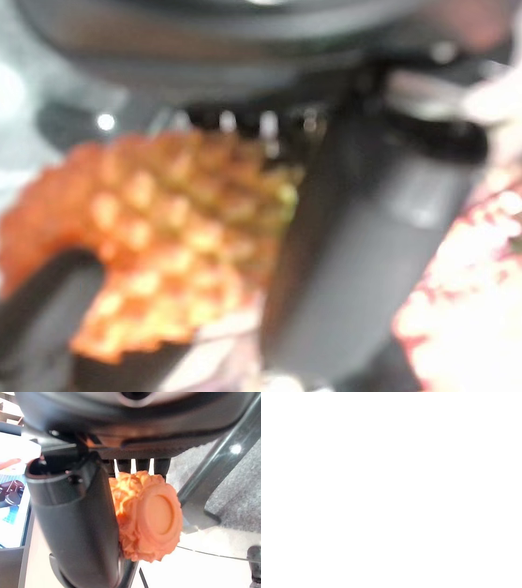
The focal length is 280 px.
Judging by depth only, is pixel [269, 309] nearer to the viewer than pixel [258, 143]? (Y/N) Y
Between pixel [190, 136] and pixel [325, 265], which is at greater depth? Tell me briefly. Of the pair pixel [190, 136] and pixel [325, 265], the one farther out is pixel [190, 136].
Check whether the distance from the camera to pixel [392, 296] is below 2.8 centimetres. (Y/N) N
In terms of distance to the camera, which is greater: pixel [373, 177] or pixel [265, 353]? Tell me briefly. Looking at pixel [373, 177] and pixel [265, 353], the one further back is pixel [265, 353].
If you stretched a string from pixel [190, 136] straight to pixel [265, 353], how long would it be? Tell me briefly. The segment joining pixel [190, 136] and pixel [265, 353] has a length of 8.5 centimetres.
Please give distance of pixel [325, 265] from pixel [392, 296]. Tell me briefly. The distance of pixel [325, 265] from pixel [392, 296] is about 1.5 centimetres.
